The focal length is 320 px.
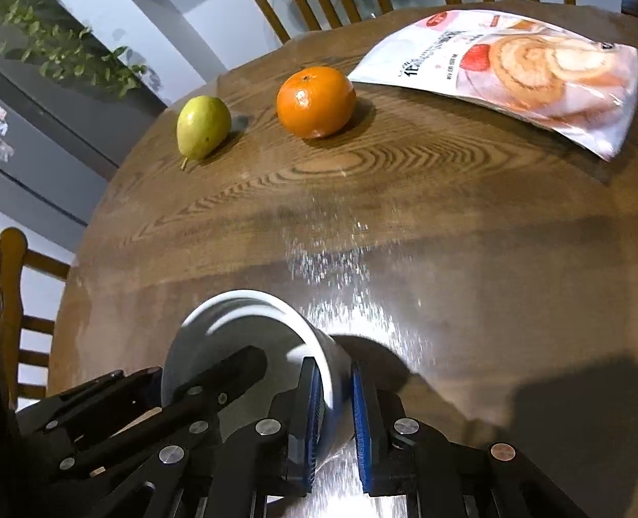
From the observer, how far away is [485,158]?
17.9 cm

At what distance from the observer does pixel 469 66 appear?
16.9 cm

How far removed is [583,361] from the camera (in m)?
0.11

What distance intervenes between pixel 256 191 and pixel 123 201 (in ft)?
0.83

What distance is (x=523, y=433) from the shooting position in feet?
0.36

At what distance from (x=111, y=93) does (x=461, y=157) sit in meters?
1.27

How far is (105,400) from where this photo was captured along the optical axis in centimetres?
11.1

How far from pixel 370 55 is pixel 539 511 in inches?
13.03

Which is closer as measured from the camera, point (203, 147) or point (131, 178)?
point (203, 147)

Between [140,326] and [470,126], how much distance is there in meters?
0.32

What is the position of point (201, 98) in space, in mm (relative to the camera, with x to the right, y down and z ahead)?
(-114, -157, 265)

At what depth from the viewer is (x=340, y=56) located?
297 mm

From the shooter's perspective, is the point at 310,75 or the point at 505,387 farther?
the point at 310,75

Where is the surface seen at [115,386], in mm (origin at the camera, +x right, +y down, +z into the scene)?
(-100, 59, 121)

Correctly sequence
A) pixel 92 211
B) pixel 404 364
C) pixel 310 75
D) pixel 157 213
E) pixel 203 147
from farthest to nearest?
pixel 92 211, pixel 157 213, pixel 203 147, pixel 310 75, pixel 404 364

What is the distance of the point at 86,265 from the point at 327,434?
1.413 ft

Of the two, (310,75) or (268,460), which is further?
(310,75)

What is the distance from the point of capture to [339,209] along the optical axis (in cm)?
20.8

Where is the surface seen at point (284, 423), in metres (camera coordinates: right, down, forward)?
(-0.010, 0.046, 0.079)

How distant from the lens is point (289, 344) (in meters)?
0.16

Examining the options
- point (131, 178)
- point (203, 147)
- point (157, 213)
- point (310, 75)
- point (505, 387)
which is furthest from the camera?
point (131, 178)

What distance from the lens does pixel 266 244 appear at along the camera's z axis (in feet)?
0.73

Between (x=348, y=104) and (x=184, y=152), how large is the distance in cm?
17.3
